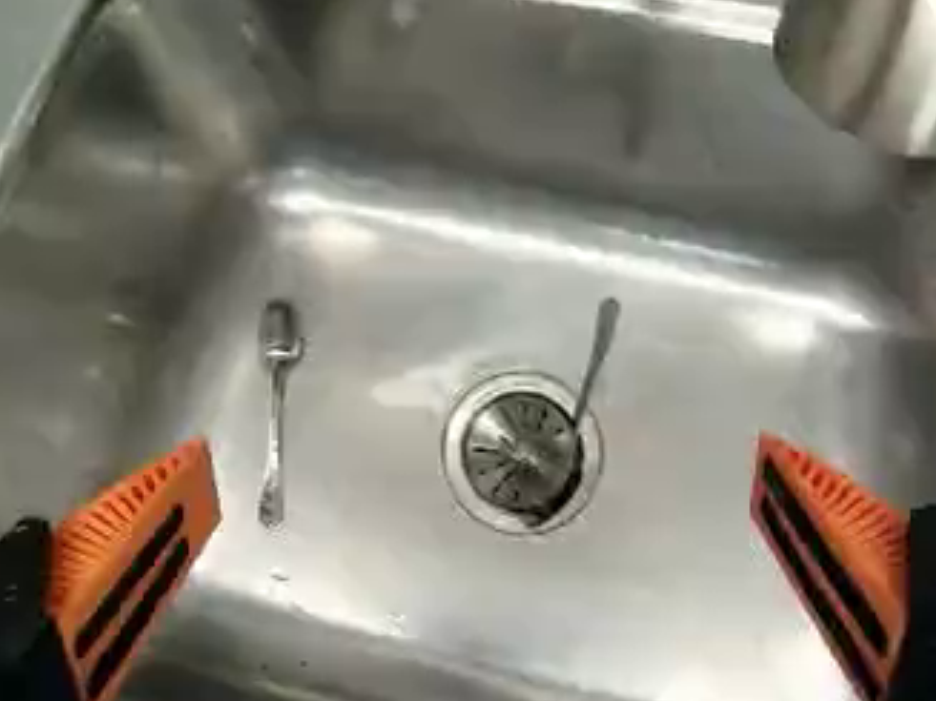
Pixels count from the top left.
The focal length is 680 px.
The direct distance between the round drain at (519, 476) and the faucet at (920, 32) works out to 39.5 cm.
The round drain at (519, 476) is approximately 11.0 cm in width.
